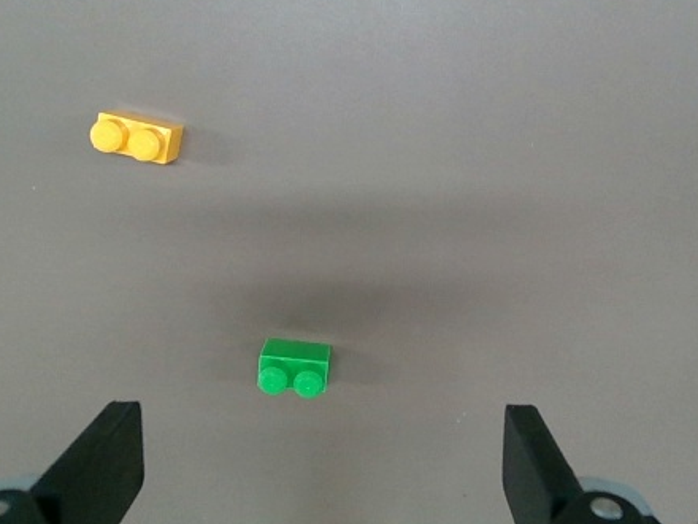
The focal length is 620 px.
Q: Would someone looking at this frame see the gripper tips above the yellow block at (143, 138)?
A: No.
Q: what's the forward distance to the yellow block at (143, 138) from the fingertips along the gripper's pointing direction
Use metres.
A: For the fingertips to be even with the yellow block at (143, 138), the arm must advance 0.354 metres.
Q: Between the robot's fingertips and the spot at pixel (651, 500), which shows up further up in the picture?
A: In the picture, the robot's fingertips appear further up.
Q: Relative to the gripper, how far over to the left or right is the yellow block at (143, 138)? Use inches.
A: The lateral move that lines the hand up with the yellow block at (143, 138) is 6.9 inches left.
